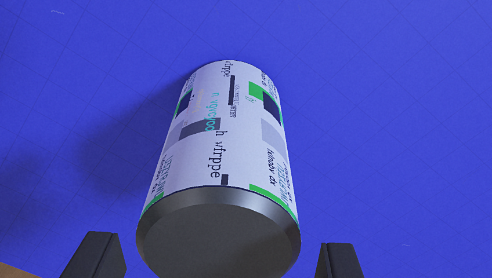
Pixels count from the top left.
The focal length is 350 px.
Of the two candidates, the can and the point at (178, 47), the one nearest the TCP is the can.
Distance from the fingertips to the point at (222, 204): 0.7 inches.
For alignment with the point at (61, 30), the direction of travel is left.
